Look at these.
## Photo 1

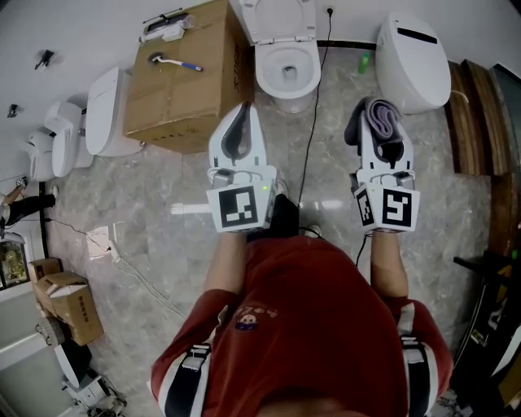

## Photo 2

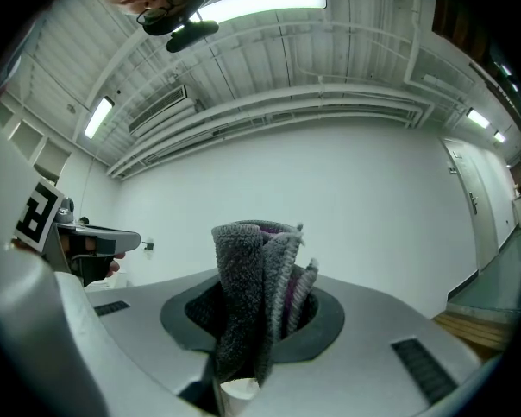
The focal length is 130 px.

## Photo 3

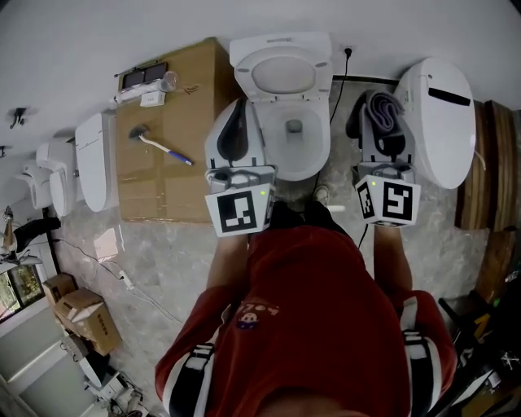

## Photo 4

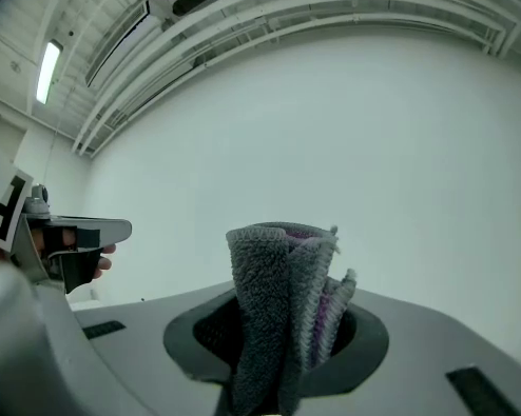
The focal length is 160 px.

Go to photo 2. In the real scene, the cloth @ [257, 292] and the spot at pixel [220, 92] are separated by 2.00 metres, point to point.
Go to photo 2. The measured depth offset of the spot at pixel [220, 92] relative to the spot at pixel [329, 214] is 0.18 metres.
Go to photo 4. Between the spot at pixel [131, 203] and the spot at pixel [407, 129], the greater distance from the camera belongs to the spot at pixel [131, 203].
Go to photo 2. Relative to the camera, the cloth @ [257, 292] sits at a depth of 0.07 metres.
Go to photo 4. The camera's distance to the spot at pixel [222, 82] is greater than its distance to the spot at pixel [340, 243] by 0.54 metres.
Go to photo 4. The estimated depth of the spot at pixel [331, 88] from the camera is 0.68 metres.
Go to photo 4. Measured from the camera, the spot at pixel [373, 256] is 0.46 metres away.
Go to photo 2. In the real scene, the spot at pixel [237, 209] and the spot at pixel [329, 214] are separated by 0.89 metres, point to point.
